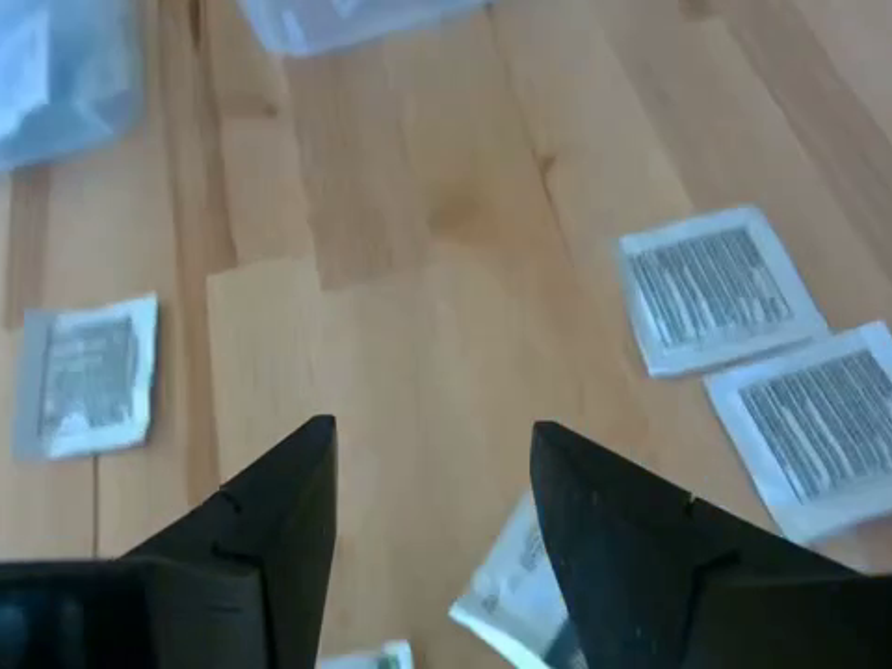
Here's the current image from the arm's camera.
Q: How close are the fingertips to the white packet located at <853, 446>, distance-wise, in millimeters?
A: About 136 mm from the white packet located at <853, 446>.
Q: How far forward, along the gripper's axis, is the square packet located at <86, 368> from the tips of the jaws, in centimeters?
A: Estimated 10.7 cm.
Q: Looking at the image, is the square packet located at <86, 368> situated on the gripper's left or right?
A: Going by the photo, left.
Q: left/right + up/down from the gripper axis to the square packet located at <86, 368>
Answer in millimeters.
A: The in-plane displacement from the gripper axis to the square packet located at <86, 368> amounts to 121 mm left and 30 mm down.
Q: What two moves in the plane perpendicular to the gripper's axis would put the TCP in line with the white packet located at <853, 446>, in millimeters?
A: The alignment correction needed for the white packet located at <853, 446> in the end effector's frame is 122 mm right and 31 mm down.
